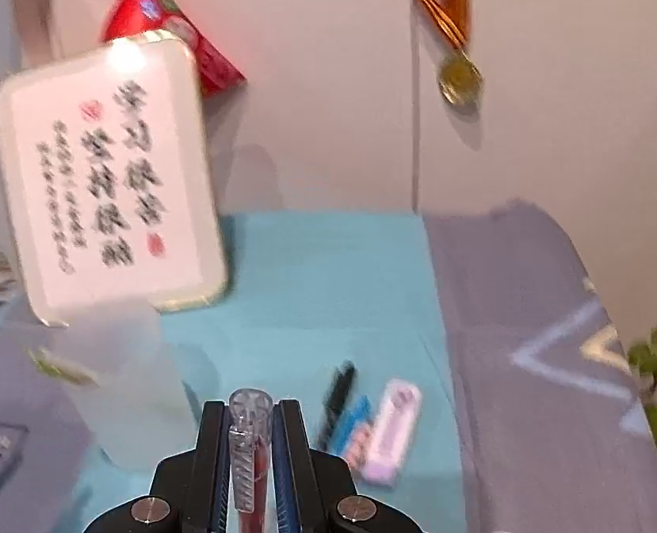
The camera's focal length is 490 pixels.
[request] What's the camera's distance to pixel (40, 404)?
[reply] About 329 millimetres.
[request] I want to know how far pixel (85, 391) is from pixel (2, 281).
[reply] About 1013 millimetres.
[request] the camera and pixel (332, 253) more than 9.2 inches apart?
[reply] Yes.
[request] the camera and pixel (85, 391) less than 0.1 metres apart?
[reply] No.
